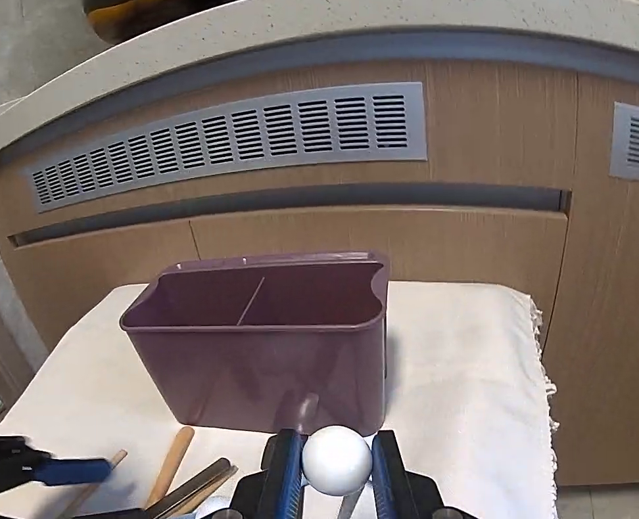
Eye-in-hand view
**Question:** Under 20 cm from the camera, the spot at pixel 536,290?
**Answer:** no

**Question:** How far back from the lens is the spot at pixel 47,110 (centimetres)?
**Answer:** Roughly 43.1 cm.

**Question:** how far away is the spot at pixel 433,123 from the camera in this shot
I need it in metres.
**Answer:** Around 0.368 m.

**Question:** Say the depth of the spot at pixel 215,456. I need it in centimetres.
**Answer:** It's 27.4 cm away.

